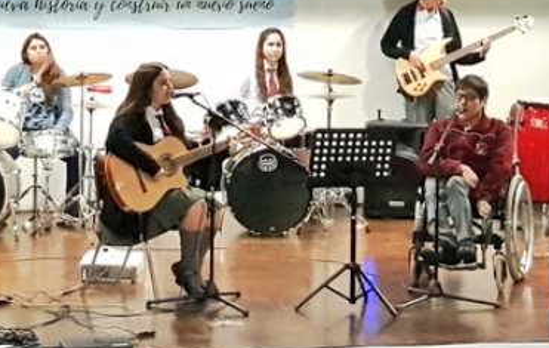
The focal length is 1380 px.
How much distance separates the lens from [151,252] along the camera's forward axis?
830 cm

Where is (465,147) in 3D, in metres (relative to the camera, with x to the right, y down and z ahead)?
(1.01, -0.14, 7.23)

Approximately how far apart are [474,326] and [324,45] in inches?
177

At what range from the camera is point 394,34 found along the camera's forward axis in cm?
982

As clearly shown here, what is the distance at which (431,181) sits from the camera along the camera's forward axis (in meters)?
7.20

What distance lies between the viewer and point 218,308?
6.71m

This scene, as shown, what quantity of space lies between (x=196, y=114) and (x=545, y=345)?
4695 millimetres

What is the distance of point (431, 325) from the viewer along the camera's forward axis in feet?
20.8

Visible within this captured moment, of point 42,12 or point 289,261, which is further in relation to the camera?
point 42,12

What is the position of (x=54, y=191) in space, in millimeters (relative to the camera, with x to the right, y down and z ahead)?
(-1586, 129, 10003)

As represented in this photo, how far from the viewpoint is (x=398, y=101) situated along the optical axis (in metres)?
10.5

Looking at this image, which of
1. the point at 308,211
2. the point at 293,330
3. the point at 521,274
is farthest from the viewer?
the point at 308,211

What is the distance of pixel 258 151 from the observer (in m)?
8.11

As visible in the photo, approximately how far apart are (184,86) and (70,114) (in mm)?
1572

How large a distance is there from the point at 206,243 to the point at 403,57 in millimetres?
3191

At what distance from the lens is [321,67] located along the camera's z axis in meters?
10.4

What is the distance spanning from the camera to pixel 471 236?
7.06 meters

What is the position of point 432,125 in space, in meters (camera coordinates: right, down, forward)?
(0.86, -0.26, 7.41)

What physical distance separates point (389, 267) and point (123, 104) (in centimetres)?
191

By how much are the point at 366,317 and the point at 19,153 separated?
3568 mm

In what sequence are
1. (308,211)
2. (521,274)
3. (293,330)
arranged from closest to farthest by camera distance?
(293,330) → (521,274) → (308,211)

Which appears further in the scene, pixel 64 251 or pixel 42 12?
pixel 42 12

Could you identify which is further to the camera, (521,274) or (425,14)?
(425,14)
